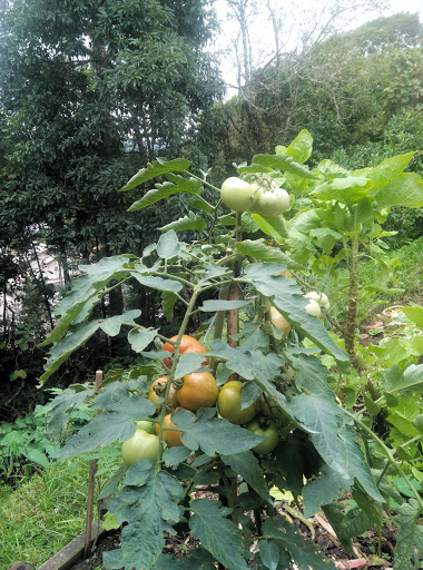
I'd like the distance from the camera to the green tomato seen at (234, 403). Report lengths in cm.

73.1 centimeters.

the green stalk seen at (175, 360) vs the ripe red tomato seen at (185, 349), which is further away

The ripe red tomato.

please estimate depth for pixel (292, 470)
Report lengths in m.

0.750 meters.

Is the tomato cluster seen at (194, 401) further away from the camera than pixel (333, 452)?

Yes.

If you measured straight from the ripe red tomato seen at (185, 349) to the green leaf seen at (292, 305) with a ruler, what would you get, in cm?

21.4 centimeters.

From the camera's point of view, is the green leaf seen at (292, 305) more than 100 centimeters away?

No.

